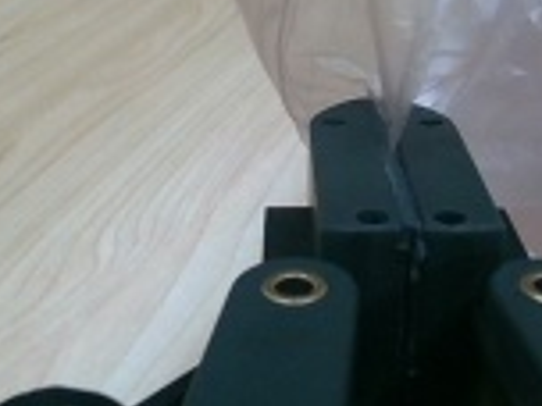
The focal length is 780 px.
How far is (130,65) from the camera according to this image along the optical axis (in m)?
0.38

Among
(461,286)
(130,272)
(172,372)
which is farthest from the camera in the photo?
(130,272)

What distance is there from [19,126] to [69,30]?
68mm

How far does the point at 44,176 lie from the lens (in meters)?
0.34

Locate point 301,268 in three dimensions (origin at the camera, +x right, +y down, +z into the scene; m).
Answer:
(0.003, 0.007, 0.081)

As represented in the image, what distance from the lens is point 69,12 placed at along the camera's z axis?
40.3cm

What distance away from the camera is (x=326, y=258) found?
8.6 centimetres

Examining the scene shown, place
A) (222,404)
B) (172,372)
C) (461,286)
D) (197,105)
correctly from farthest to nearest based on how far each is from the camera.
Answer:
1. (197,105)
2. (172,372)
3. (461,286)
4. (222,404)

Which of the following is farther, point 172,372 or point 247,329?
point 172,372

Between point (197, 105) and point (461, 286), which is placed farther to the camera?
point (197, 105)

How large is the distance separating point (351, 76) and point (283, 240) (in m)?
0.05

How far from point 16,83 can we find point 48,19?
0.05m

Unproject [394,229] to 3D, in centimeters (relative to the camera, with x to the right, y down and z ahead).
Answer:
(1.4, 0.3, 8.5)

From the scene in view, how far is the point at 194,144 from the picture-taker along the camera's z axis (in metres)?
0.34

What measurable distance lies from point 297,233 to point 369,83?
46mm

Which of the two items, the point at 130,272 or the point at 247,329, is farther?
the point at 130,272

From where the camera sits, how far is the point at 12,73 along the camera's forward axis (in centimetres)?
37.7

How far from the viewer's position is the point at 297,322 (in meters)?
0.07

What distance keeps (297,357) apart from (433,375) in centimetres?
2.8

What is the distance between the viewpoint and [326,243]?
86 millimetres

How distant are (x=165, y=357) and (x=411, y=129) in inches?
7.23

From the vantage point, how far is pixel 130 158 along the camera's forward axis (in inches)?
13.33

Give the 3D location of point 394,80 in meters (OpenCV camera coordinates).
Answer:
(0.021, -0.021, 0.128)
